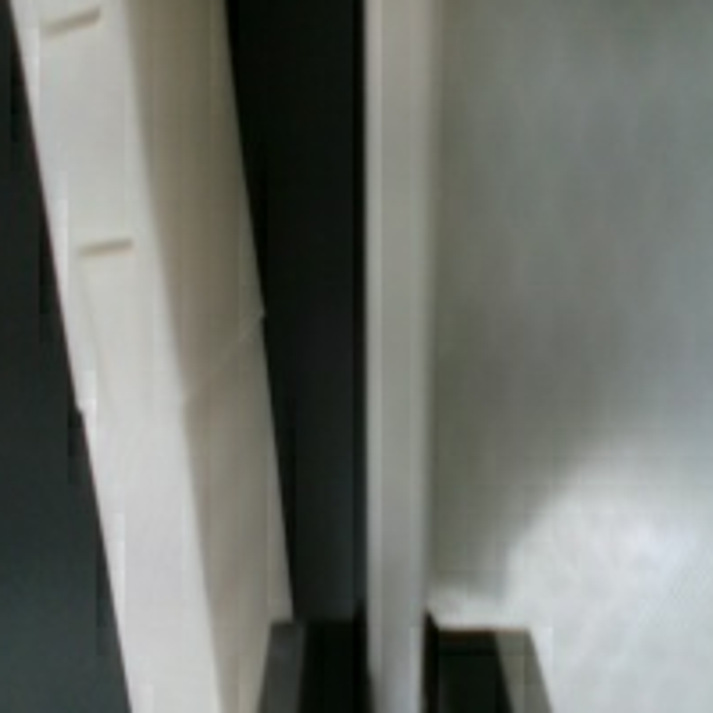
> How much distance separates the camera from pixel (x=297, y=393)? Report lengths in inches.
It's about 4.6 in away.
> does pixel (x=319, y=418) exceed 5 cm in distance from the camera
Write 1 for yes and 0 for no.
1
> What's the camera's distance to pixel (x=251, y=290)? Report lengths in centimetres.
The depth is 11.3 cm.
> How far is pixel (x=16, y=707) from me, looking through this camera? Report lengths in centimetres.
About 16.5 cm from the camera.
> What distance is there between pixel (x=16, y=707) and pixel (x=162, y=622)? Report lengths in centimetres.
~9.4 cm
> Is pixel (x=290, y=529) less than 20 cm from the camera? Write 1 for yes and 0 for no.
1
